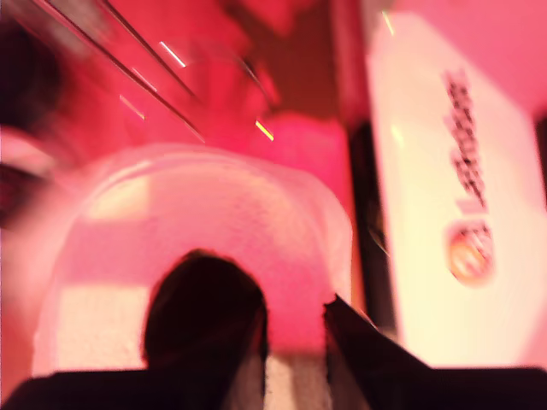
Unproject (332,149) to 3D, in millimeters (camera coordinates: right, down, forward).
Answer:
(47, -53, 343)

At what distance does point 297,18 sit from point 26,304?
0.371 meters

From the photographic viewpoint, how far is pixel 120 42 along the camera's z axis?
381 mm

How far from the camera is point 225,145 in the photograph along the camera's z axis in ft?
1.173

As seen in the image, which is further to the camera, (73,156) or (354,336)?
(73,156)

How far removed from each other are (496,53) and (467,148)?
83 millimetres

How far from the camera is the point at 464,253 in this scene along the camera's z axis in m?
0.316

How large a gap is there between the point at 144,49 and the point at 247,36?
0.103 m

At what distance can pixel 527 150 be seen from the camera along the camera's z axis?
312 millimetres

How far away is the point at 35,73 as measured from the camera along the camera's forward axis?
343 mm

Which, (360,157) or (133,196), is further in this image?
(360,157)

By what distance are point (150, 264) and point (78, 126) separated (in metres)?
0.329

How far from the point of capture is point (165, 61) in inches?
14.68

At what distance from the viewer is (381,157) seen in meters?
0.336

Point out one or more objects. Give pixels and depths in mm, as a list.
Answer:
- roll (214, 214): 106 mm

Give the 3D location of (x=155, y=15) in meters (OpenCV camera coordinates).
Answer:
(-0.120, -0.188, 0.377)

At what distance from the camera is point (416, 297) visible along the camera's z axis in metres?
0.318

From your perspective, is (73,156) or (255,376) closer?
(255,376)
